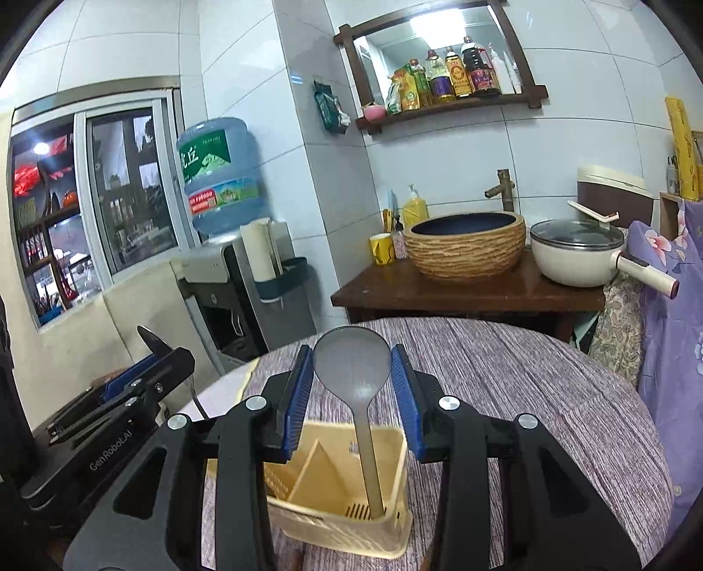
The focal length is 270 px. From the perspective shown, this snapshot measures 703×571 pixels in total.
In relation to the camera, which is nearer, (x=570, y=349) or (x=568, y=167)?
(x=570, y=349)

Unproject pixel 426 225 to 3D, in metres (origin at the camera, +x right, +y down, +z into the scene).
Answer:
(0.255, -0.197, 0.887)

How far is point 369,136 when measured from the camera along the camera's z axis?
1.024 meters

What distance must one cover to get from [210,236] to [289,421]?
0.904 meters

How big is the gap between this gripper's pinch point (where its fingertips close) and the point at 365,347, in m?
0.008

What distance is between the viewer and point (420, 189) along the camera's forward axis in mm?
1013

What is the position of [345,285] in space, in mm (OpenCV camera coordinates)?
(-22, 7, 907)

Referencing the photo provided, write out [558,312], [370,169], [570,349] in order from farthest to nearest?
[370,169], [558,312], [570,349]

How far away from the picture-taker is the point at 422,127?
2.966 feet

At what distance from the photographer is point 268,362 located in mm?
535

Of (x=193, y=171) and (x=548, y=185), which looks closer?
(x=193, y=171)

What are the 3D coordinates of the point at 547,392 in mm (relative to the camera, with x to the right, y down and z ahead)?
(276, 155, 285)

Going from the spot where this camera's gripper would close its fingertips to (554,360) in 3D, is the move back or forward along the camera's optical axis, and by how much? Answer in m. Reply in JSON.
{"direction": "forward", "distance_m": 0.205}

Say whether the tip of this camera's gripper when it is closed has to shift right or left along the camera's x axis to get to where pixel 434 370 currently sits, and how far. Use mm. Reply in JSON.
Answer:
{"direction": "right", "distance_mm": 133}

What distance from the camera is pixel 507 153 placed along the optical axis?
2.568 ft

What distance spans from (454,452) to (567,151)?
3.564ft

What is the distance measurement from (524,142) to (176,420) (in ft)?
3.603

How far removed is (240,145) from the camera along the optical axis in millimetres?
741

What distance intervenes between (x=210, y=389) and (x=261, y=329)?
0.344 meters

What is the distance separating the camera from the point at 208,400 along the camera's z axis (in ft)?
1.428

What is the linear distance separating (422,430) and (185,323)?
1.050 meters

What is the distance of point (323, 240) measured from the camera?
85.7cm

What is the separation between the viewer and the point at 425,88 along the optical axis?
0.767 m

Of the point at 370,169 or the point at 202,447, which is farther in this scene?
the point at 370,169

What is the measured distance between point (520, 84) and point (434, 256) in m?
0.716

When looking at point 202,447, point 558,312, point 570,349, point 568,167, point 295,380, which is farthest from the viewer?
point 568,167

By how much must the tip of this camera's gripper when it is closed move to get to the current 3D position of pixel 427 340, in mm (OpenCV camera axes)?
(142, 72, 367)
